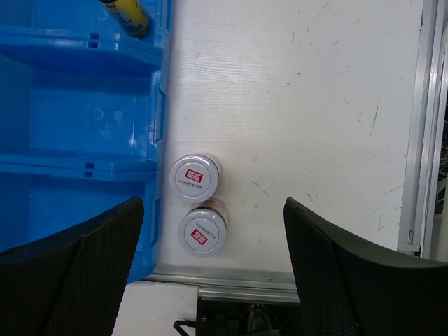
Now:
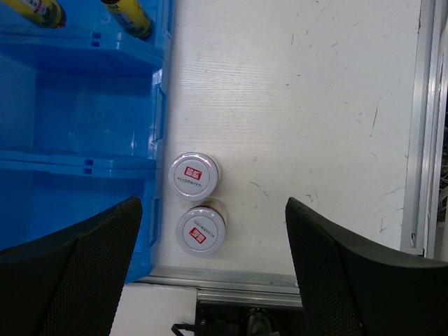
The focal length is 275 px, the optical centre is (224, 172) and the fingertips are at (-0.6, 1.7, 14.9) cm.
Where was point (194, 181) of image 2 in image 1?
[195, 183]
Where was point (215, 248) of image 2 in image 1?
[216, 249]
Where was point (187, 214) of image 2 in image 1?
[188, 216]
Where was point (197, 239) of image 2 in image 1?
[199, 240]
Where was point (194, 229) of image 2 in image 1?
[195, 231]
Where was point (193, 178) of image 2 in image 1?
[194, 181]
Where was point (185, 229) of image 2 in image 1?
[186, 231]
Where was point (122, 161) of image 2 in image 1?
[122, 163]
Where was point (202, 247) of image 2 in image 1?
[204, 248]
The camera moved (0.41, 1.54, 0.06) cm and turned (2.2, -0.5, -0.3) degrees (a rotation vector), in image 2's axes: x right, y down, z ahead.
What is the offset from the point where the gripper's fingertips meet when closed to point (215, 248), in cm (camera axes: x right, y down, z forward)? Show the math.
In image 1: (216, 249)
Lens distortion: small
Without the rotation = (216, 249) rotated by (-2.2, 0.5, 0.3) degrees = (218, 260)
Shift in y = 260 - 248 = 12 px
Pixels from centre = 260 - 172 = 88 px
Depth = (focal length × move down - pixels from centre × move ahead) / shift = (275 × 1.54 - 88 × 0.06) / 12 = (423.5 - 5.28) / 12 = 418.22 / 12 = 34.9 cm
Right of the camera ≈ -1.1 cm
Down from the camera ≈ 9.8 cm
From the fingertips = (right, down, depth) - fingertips = (-1.1, 9.8, 34.9) - (-0.6, 1.7, 14.9) = (-0.5, 8.1, 20.0) cm
Would closing now pinch that exact spot? no
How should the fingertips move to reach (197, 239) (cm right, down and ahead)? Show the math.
In image 1: (199, 240)
Lens distortion: small
Without the rotation = (199, 240) rotated by (-2.2, 0.5, 0.3) degrees = (201, 251)
Shift in y = 251 - 239 = 12 px
Pixels from centre = 251 - 172 = 79 px
Depth = (focal length × move down - pixels from centre × move ahead) / shift = (275 × 1.54 - 79 × 0.06) / 12 = (423.5 - 4.74) / 12 = 418.76 / 12 = 34.9 cm
Right of the camera = (x - centre x) × depth / focal length = (197 - 224) × 34.9 / 275 = -3.4 cm
Down from the camera = (y - centre y) × depth / focal length = (239 - 172) × 34.9 / 275 = 8.5 cm
From the fingertips = (right, down, depth) - fingertips = (-3.4, 8.5, 34.9) - (-0.6, 1.7, 14.9) = (-2.8, 6.8, 20.0) cm
Would closing now pinch that exact spot? no
